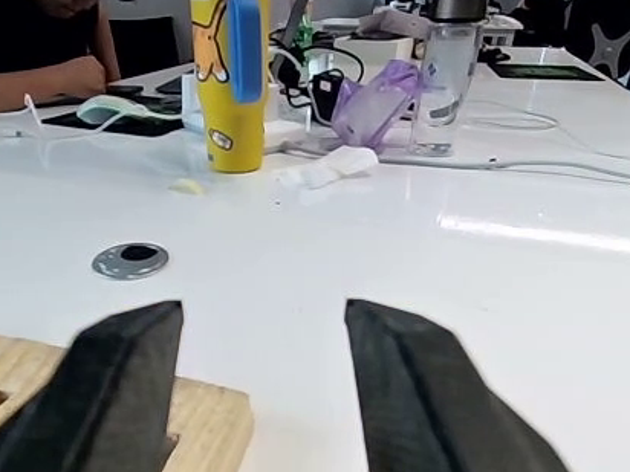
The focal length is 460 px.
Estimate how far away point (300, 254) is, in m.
0.38
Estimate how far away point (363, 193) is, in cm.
49.8
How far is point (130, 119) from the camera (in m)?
0.79
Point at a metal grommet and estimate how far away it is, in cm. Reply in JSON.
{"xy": [126, 261], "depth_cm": 36.2}
